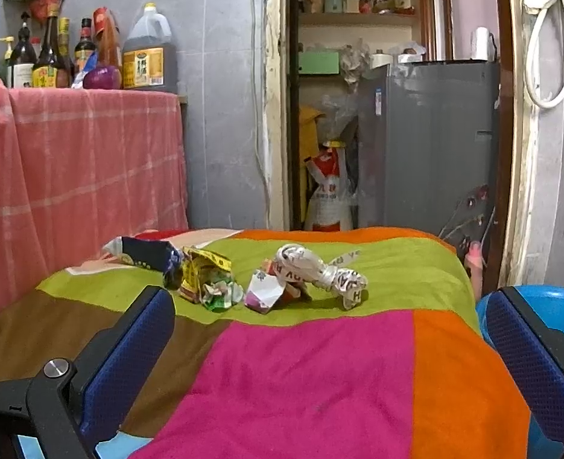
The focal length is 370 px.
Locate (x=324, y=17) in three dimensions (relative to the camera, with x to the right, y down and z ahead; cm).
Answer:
(22.7, -124.6, 193.1)

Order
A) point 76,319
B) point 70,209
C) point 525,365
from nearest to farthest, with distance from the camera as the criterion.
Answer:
point 525,365 < point 76,319 < point 70,209

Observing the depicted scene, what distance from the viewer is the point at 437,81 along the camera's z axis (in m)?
1.168

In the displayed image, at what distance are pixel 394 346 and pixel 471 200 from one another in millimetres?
1186

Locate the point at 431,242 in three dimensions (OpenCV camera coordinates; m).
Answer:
(0.209, 0.022, 0.492)

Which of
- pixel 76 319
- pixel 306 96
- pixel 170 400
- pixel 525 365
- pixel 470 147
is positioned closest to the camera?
pixel 525 365

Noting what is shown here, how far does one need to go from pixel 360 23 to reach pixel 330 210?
1.161 metres

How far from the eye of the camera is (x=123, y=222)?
0.606 m

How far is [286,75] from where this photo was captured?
0.955 m

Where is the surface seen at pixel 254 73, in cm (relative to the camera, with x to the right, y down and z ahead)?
(-7.7, -38.8, 87.6)

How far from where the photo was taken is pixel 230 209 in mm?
988

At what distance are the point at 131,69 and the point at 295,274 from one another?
28.88 inches

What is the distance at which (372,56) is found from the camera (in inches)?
75.46

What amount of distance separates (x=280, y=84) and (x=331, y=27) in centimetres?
140.8

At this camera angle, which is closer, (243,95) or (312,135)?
(243,95)

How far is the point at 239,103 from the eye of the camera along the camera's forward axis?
0.901 metres

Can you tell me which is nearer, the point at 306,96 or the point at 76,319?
the point at 76,319

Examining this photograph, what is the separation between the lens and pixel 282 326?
1.110ft

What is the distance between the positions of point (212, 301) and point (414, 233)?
31.4 cm

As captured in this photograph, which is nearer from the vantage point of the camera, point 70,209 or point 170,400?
point 170,400

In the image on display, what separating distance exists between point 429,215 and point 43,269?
1259 millimetres

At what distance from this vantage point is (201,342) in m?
0.313

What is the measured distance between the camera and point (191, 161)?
95.3cm
